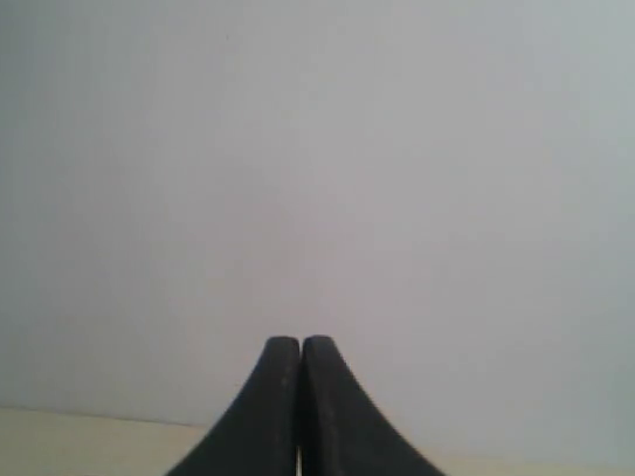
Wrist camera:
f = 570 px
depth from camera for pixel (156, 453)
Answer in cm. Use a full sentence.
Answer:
Along the camera's viewing axis, pixel (156, 453) is 75.3 centimetres out.
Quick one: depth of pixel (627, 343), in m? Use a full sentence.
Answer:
From where the picture was taken, pixel (627, 343) is about 0.707 metres away.
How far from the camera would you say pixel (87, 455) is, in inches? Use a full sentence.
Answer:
The camera sees pixel (87, 455) at a depth of 29.3 inches.
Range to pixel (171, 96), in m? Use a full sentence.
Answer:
The z-distance from the camera to pixel (171, 96) is 0.676 metres.
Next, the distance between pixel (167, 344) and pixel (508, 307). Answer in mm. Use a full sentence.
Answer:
The distance of pixel (167, 344) from pixel (508, 307) is about 445 millimetres.
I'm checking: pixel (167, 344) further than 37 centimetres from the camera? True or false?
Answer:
True
